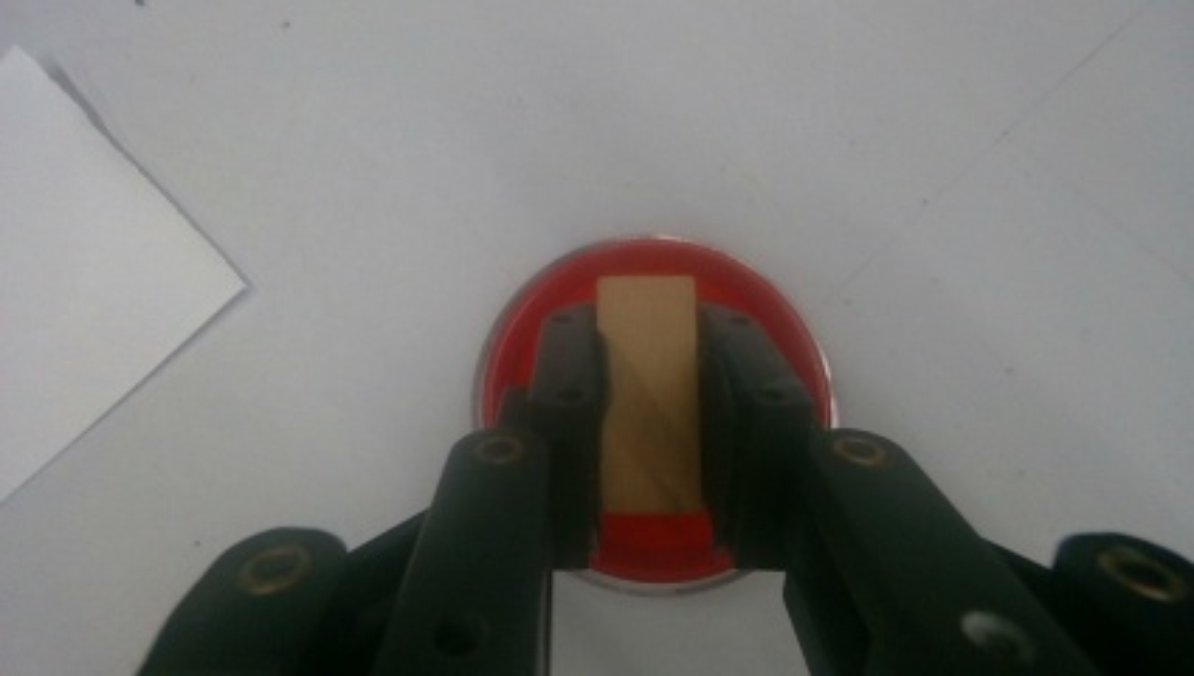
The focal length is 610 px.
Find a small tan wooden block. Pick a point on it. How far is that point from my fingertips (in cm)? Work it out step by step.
Where the fingertips would meet: pixel (644, 373), depth ~ 11.2 cm
Small tan wooden block: pixel (643, 302), depth ~ 9.9 cm
Forward = object depth - fingertip depth = 9.9 - 11.2 = -1.3 cm
Right of the fingertips ~ -0.1 cm
Down from the fingertips ~ -1.2 cm
Straight-line distance = sqrt(forward**2 + right**2 + down**2) = sqrt((-1.3)**2 + (-0.1)**2 + (-1.2)**2) = 1.8 cm
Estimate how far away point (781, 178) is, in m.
0.166
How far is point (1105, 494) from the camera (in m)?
0.143
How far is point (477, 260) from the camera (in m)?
0.158
